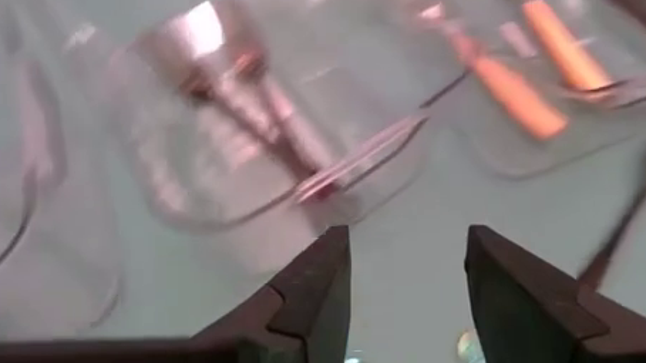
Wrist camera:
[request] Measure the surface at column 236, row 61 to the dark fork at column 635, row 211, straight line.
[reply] Roughly 296 mm.
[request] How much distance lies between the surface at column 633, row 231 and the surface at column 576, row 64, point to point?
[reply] Roughly 133 mm.
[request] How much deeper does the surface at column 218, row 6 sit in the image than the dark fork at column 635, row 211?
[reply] Roughly 113 mm.
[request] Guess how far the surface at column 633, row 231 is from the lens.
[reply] Roughly 276 mm.
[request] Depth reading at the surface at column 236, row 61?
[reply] Roughly 361 mm.
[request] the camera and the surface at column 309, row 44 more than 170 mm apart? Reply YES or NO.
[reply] YES.
